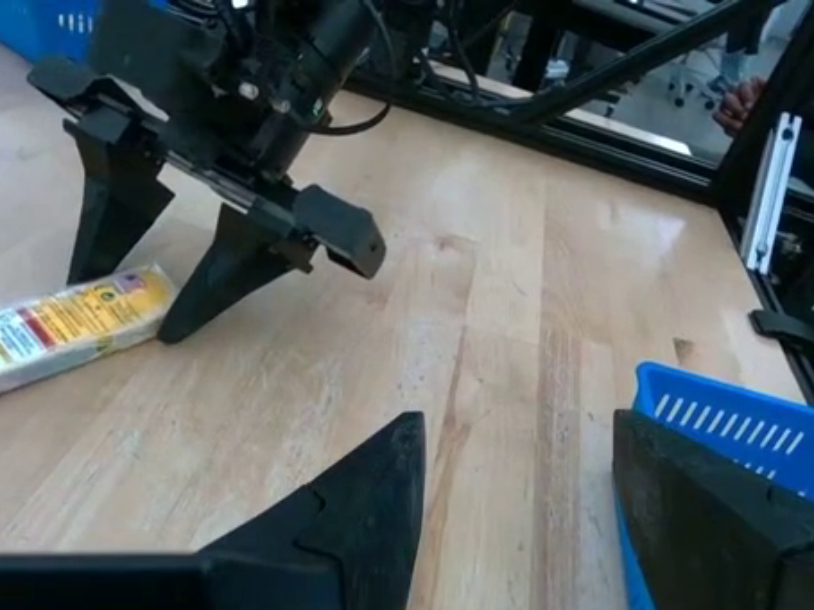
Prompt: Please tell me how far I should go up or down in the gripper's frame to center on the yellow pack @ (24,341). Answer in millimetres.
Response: 29 millimetres down.

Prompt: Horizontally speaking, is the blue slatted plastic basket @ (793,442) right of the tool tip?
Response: Yes.

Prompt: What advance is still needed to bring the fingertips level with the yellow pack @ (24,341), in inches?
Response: 4.7 inches.

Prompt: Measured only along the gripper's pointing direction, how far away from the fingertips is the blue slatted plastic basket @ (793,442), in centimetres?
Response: 14.3 centimetres.

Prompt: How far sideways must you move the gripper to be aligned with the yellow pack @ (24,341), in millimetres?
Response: 187 millimetres left.

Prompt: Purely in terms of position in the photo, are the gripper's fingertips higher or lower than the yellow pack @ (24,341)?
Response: Lower.

